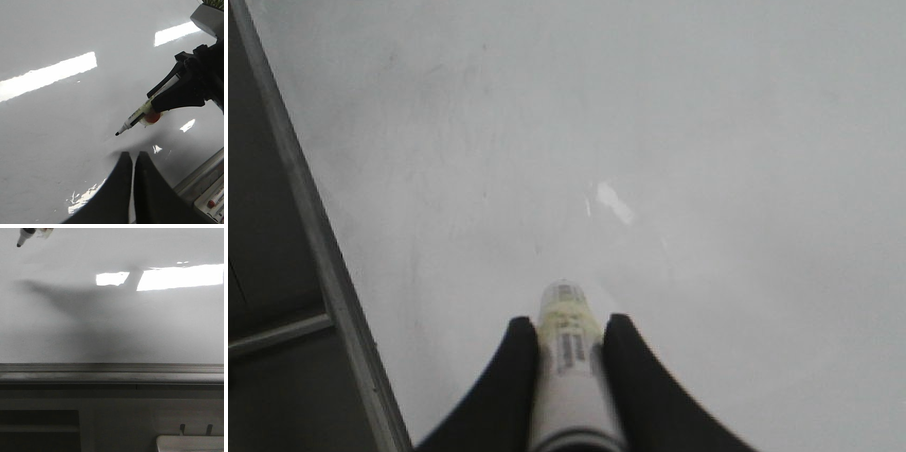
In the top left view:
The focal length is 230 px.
| fingertips to the marker seen at (140, 116) (cm) | 21.2 |
| gripper lateral delta to the whiteboard seen at (54, 116) (cm; use signs: + is left) | +12.0 |
| the whiteboard seen at (54, 116) offset from the jaw tips along pointing direction (cm) | 23.4 |
